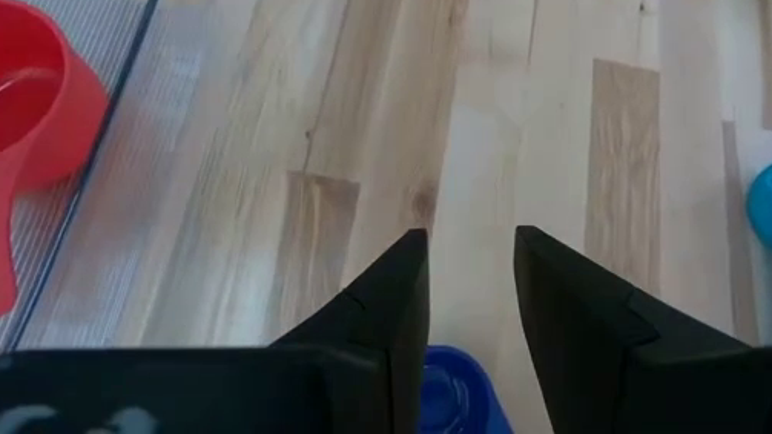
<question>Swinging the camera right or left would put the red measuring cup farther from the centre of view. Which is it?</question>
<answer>Right.</answer>
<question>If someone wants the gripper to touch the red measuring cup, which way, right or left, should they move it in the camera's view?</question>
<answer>Left.</answer>
